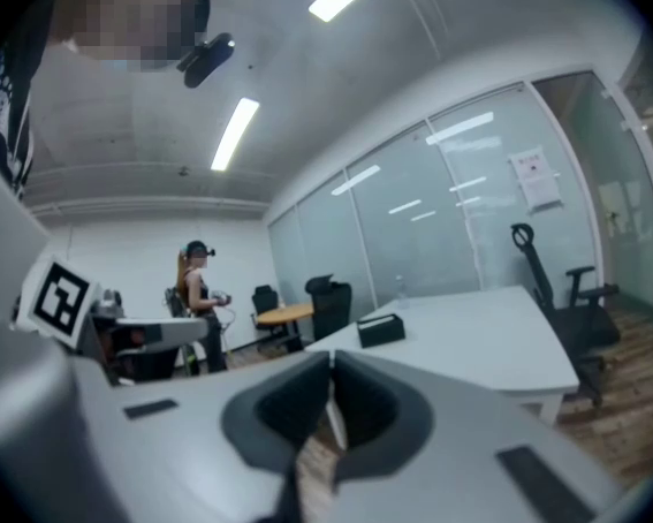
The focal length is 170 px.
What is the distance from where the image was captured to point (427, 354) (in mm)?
501

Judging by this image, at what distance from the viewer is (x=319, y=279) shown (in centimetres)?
138.2

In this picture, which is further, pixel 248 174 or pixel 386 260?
pixel 248 174

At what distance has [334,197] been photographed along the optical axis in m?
2.231

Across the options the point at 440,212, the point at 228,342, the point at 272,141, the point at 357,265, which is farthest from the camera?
the point at 228,342

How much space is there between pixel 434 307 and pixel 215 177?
4.099m

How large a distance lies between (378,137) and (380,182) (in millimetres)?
568

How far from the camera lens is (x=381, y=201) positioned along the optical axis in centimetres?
176.0

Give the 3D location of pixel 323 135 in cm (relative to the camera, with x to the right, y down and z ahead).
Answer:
(-6.1, -189.6, 228.2)

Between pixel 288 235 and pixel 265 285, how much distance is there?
46.27 inches

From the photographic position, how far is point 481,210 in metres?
1.099

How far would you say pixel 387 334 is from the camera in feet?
2.231

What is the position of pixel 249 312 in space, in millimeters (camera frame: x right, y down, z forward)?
(-1521, 999, 3160)

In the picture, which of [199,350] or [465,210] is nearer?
[465,210]

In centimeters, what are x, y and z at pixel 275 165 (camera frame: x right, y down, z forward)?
(-99.2, -188.0, 308.3)

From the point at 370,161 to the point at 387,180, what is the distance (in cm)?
34.0

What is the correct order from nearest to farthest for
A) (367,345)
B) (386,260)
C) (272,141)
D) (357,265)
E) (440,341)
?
(440,341)
(367,345)
(386,260)
(357,265)
(272,141)

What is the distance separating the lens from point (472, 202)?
3.757 feet

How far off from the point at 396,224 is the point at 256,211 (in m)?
3.155

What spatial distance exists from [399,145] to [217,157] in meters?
2.226

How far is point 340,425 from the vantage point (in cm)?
74.3

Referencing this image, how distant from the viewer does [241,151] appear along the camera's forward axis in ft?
8.075

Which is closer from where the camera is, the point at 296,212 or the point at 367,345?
the point at 367,345
